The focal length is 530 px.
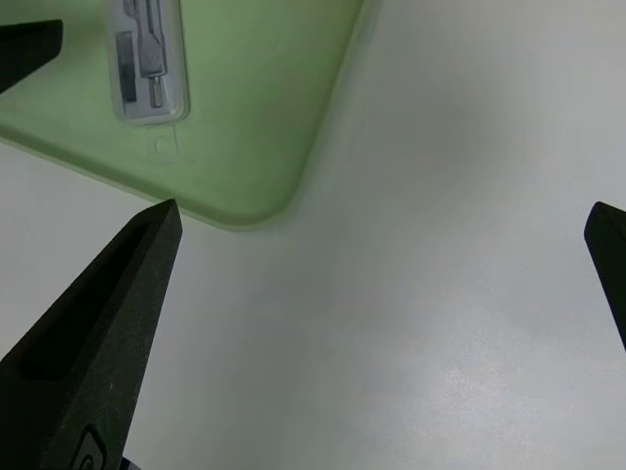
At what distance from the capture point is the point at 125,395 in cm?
8.8

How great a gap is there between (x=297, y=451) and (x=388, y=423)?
50 millimetres

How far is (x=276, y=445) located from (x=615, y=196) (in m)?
0.208

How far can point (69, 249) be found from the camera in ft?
0.964

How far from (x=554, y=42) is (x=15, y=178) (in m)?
0.287

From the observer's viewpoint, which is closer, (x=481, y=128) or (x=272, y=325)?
(x=481, y=128)

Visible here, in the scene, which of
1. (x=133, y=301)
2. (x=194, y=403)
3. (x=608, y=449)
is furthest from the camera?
(x=194, y=403)

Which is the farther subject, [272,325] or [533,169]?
[272,325]

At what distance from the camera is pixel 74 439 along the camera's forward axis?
0.229 feet

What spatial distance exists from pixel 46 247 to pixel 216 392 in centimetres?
12.3

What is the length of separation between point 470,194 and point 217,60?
14.3 centimetres

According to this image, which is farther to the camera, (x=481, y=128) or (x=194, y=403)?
(x=194, y=403)

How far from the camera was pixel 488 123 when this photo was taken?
25.0 cm

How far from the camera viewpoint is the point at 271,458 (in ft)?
0.913

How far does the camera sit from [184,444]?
0.287 meters

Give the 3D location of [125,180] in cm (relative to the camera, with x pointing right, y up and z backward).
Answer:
(-9.8, 2.9, -28.4)

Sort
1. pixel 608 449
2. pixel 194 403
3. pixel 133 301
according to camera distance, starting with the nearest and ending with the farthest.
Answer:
pixel 133 301 → pixel 608 449 → pixel 194 403

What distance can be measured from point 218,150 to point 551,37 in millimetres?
169

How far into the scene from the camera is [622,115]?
0.782 ft

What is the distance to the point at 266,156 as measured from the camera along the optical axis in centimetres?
27.0

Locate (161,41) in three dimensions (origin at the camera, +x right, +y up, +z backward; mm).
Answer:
(-73, 94, -262)

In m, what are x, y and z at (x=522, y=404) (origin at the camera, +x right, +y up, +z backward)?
(0.102, -0.082, -0.252)

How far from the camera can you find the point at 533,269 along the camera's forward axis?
24.9cm
